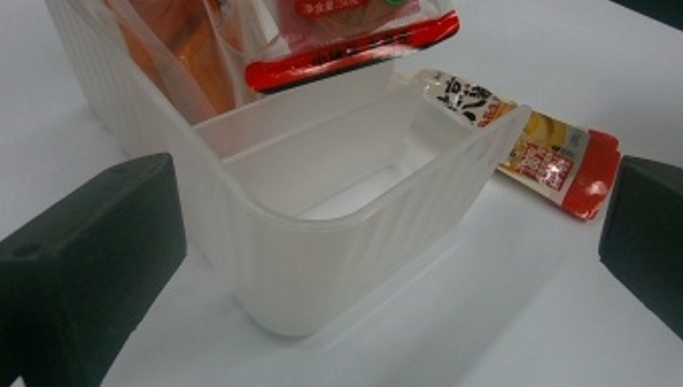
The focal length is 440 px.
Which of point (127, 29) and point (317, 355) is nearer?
point (127, 29)

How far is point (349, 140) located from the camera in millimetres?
218

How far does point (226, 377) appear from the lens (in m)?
0.177

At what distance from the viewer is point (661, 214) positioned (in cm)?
6.7

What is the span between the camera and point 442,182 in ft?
0.519

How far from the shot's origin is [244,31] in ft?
0.797

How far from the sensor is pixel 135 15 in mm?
152

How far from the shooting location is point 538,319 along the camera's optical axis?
0.213 meters

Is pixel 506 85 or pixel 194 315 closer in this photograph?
pixel 194 315

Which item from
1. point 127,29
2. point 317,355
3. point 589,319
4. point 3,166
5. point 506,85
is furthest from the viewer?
point 506,85

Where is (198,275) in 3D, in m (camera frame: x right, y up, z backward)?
(-0.066, -0.038, -0.206)

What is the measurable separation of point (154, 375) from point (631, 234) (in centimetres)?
17.1

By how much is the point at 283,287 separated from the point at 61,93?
229mm

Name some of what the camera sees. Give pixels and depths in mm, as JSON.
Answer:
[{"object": "bin", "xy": [339, 222], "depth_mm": 119}]

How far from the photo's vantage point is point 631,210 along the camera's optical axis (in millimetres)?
73

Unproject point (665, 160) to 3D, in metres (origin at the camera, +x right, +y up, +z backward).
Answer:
(0.249, 0.026, -0.321)

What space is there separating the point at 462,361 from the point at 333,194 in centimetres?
10.8

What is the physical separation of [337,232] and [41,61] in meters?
0.291
